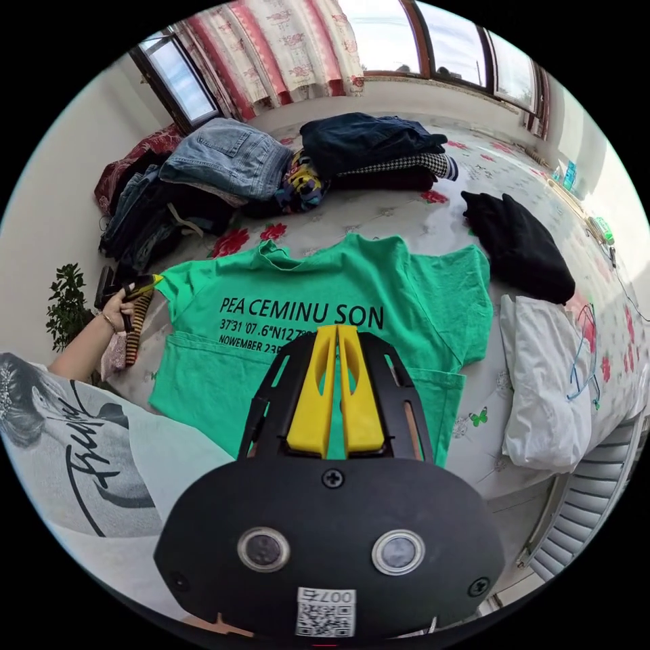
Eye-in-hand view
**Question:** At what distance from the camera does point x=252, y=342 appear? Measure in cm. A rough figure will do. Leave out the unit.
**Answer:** 37

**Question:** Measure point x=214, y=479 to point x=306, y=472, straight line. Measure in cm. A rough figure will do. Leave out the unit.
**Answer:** 3

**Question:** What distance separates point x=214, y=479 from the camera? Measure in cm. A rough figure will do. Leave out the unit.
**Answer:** 4

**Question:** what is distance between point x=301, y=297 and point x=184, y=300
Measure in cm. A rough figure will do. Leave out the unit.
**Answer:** 34

